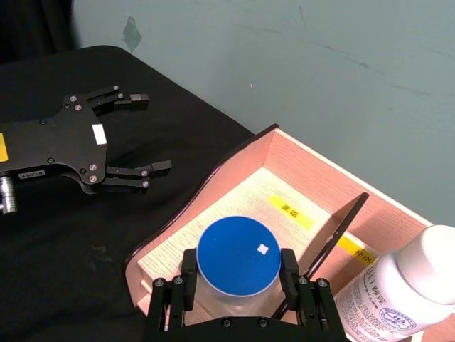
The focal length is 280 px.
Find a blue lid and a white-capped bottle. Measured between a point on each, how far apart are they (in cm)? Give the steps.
Blue lid: pixel (238, 257), depth ~ 15.8 cm
White-capped bottle: pixel (398, 292), depth ~ 15.6 cm
Gap across the image ~ 9.2 cm
Depth gap = 15.8 - 15.6 = 0.2 cm
Total distance = sqrt(gap across the image**2 + depth gap**2) = sqrt(9.2**2 + 0.2**2) = 9.2 cm
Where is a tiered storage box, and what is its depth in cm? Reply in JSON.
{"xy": [214, 187], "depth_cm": 25.4}
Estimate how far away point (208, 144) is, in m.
0.465
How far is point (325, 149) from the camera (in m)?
0.437
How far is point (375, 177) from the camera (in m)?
0.403
